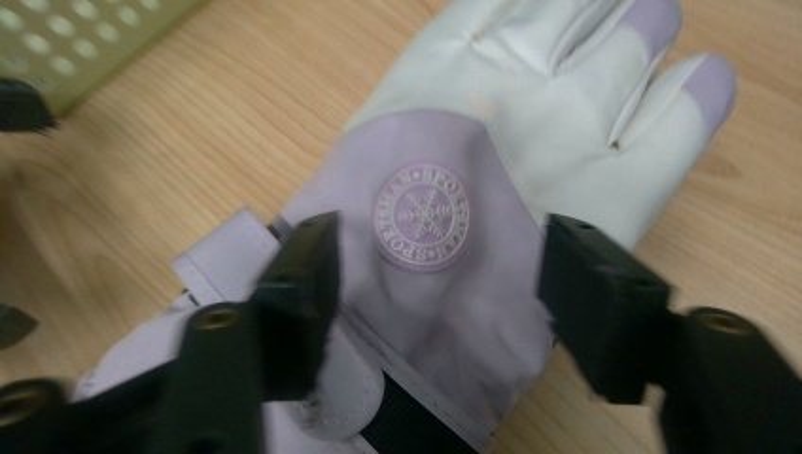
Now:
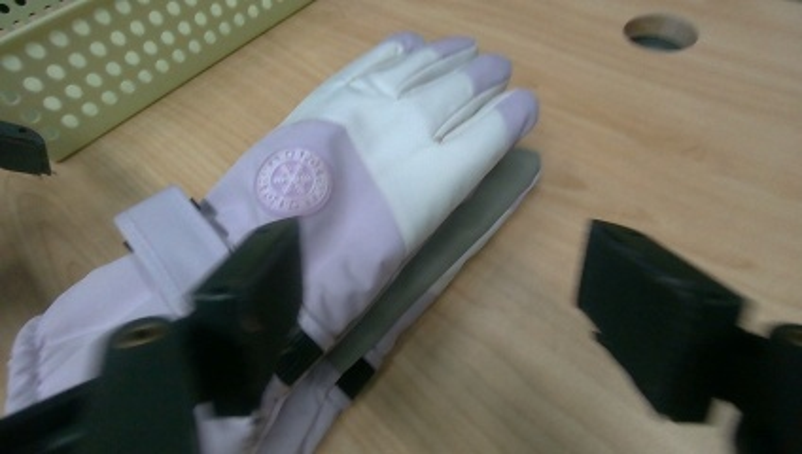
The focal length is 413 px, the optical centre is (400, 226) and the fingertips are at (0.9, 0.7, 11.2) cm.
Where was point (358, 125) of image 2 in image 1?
[501, 122]
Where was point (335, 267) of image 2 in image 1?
[488, 337]
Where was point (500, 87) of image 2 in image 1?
[670, 47]
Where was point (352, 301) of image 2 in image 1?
[520, 390]
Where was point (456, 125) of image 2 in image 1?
[631, 118]
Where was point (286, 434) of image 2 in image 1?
out of view
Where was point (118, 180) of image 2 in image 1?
[135, 145]
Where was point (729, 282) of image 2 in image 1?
out of view
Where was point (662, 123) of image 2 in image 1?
out of view
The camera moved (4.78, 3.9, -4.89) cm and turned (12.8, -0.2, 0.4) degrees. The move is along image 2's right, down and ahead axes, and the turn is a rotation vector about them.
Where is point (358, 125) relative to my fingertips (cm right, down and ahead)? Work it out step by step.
Same point in image 1: (501, 122)
Lens distortion: small
Corrected for the turn = (501, 122) rotated by (-12.8, 0.2, -0.4) degrees = (499, 216)
Shift in x = 499 - 358 = 141 px
Pixels from centre = 499 - 400 = 99 px
Depth = (focal length · move right - pixels from centre · move ahead) / shift = (413 · 4.78 - 99 · (-4.89)) / 141 = (1974.14 - (-484.11)) / 141 = 2458.25 / 141 = 17.4 cm
Right of the camera = (x - centre x) · depth / focal length = (358 - 400) · 17.4 / 413 = -1.8 cm
Down from the camera = (y - centre y) · depth / focal length = (125 - 226) · 17.4 / 413 = -4.3 cm
Offset = (right, down, depth) - fingertips = (-1.8, -4.3, 17.4) - (0.9, 0.7, 11.2) = (-2.7, -5.0, 6.2) cm
Is that point where the fingertips would close? no
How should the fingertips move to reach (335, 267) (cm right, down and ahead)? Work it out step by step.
Same point in image 1: (488, 337)
Lens distortion: small
Corrected for the turn = (488, 337) rotated by (-12.8, 0.2, -0.4) degrees = (499, 444)
Shift in y = 444 - 267 = 177 px
Pixels from centre = 444 - 226 = 218 px
Depth = (focal length · move down - pixels from centre · move ahead) / shift = (413 · 3.9 - 218 · (-4.89)) / 177 = (1610.7 - (-1066.02)) / 177 = 2676.72 / 177 = 15.1 cm
Right of the camera = (x - centre x) · depth / focal length = (335 - 400) · 15.1 / 413 = -2.4 cm
Down from the camera = (y - centre y) · depth / focal length = (267 - 226) · 15.1 / 413 = 1.5 cm
Offset = (right, down, depth) - fingertips = (-2.4, 1.5, 15.1) - (0.9, 0.7, 11.2) = (-3.3, 0.8, 3.9) cm
Is that point where the fingertips would close? no
